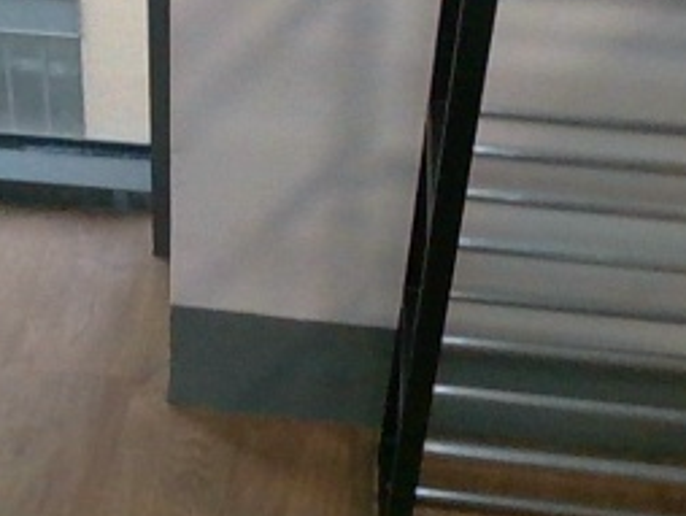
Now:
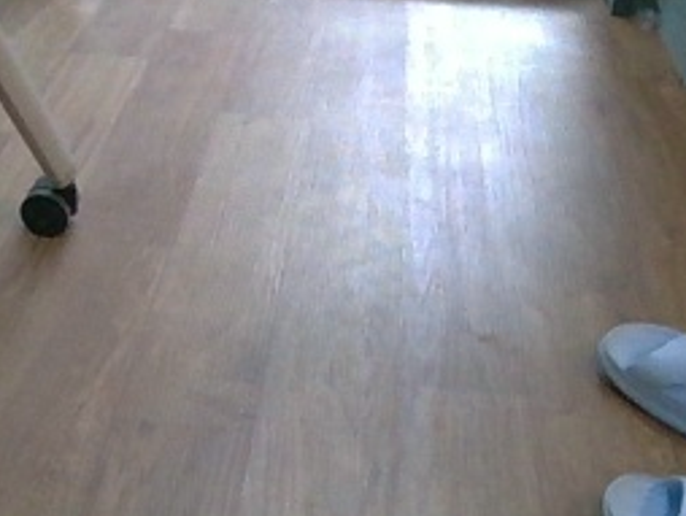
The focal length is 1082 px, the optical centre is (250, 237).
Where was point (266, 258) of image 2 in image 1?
hidden
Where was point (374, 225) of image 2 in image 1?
hidden
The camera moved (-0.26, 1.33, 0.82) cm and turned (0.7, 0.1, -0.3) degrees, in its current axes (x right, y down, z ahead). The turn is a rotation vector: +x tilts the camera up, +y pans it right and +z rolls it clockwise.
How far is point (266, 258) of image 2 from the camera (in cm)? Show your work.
In image 1: hidden, so can't triangulate
Depth by eye ≈ 101.3 cm
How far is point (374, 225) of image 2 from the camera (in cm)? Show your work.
In image 1: hidden, so can't triangulate
Depth by eye ≈ 106.1 cm
